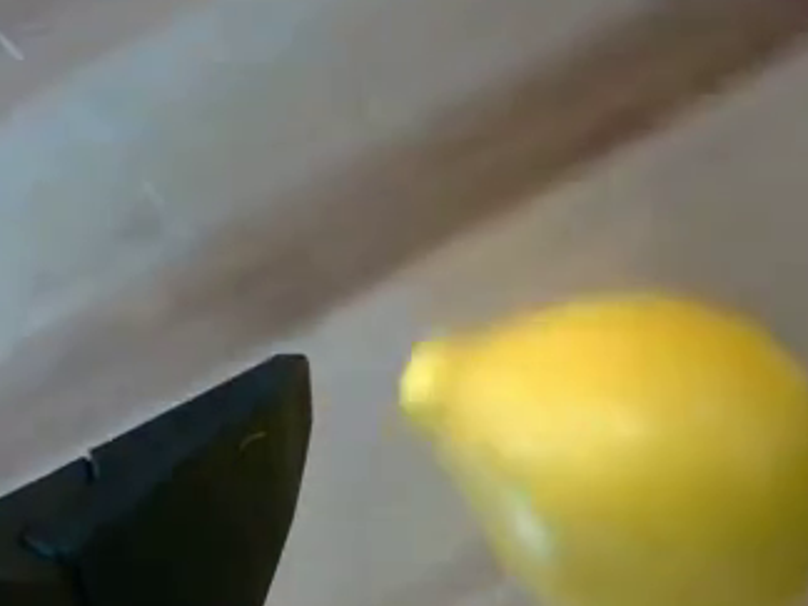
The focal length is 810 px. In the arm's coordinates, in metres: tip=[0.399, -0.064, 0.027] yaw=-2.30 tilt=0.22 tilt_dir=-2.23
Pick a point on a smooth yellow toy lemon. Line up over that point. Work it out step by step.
Smooth yellow toy lemon: at (622, 415)
Spot straight below the gripper: (571, 398)
Offset right in the picture: about 0.000 m
Offset up in the picture: about 0.009 m (measured parallel to the ground, though from here the point appears below the landing spot)
Picture right, in the arm's axes = (cos(yaw), sin(yaw)) = (cos(-2.30), sin(-2.30)) = (-0.666, -0.746)
Picture up, in the arm's axes = (-sin(yaw), cos(yaw)) = (0.746, -0.666)
Move = offset right * picture right + offset up * picture up = 0.000 * (-0.666, -0.746) + 0.009 * (0.746, -0.666) = (0.007, -0.006) m
Goal = tip + move = (0.399, -0.064) + (0.007, -0.006) = (0.406, -0.070) m
Distance to move = sqrt(0.007^2 + (-0.006)^2) = 0.009 m
Already lined up (within 0.02 m)? 0.009 < 0.02, so yes
